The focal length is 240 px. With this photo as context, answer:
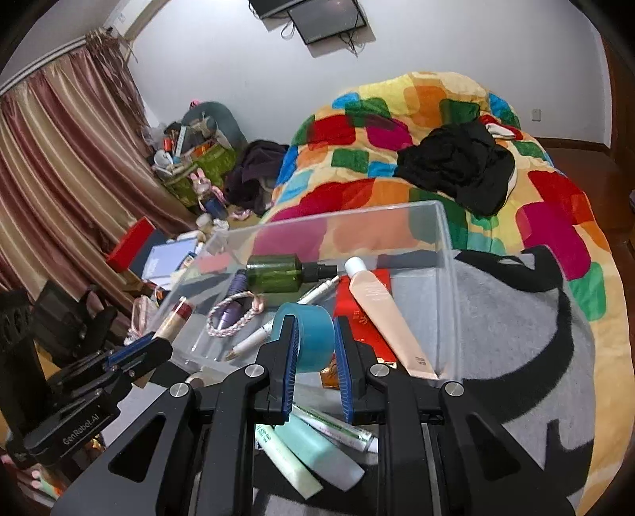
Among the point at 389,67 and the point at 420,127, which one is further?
the point at 389,67

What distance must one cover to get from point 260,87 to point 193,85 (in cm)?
59.0

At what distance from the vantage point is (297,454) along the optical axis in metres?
0.130

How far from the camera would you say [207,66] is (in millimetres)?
1240

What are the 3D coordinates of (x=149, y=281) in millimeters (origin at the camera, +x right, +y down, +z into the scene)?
(-637, 70, 802)

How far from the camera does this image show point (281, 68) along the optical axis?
123.3 cm

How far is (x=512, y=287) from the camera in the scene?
0.519 ft

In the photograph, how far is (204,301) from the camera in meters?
0.265

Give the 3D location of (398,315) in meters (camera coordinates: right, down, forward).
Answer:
(0.066, 0.040, 0.176)

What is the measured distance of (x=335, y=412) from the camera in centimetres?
14.8

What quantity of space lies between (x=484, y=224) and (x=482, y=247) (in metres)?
0.062

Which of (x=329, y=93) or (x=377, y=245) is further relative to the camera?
(x=329, y=93)

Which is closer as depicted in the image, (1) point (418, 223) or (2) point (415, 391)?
(2) point (415, 391)

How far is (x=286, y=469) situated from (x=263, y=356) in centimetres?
10.8

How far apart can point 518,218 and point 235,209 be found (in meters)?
1.084

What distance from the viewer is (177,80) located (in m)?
1.321

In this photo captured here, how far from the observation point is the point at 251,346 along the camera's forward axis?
231mm

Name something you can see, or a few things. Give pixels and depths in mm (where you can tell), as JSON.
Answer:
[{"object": "grey blanket", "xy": [516, 337], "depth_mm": 136}, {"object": "braided band", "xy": [234, 314]}, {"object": "green bottle", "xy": [278, 272], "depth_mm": 251}, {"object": "white pen", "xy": [322, 290], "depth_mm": 244}, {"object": "teal tape roll", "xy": [314, 337], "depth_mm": 114}, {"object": "beige squeeze tube", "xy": [381, 314], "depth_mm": 176}]
